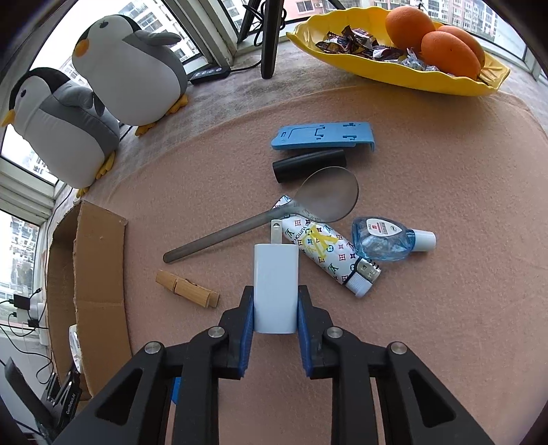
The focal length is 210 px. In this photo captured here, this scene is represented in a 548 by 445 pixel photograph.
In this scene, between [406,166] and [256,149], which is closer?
[406,166]

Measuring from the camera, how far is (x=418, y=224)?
119mm

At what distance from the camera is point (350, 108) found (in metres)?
0.157

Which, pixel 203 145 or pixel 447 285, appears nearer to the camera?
pixel 447 285

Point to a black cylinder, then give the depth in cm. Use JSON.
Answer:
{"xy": [310, 164], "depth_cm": 13.9}

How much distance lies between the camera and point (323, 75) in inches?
7.12

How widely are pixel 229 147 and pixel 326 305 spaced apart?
0.520 ft

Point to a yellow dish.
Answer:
(445, 81)

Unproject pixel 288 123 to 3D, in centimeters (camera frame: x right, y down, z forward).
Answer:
(1.2, -10.2, 17.1)

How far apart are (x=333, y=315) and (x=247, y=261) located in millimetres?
70

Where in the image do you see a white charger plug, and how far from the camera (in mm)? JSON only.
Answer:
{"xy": [275, 284], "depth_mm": 102}

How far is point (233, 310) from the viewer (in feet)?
0.299

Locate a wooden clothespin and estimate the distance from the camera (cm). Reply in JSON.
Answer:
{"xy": [186, 290], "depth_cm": 14.3}

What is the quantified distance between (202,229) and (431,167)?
19.1 cm

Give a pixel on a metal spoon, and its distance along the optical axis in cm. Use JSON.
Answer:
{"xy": [274, 215], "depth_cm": 14.0}

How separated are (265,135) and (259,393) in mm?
208

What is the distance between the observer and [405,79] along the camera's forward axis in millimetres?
110

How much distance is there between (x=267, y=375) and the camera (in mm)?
123

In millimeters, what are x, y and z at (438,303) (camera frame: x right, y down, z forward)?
(106, 43, 102)

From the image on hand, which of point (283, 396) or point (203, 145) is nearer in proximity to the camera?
point (283, 396)

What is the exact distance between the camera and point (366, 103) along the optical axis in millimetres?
154

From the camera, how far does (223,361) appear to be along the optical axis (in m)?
0.064

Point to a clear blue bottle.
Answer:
(387, 241)
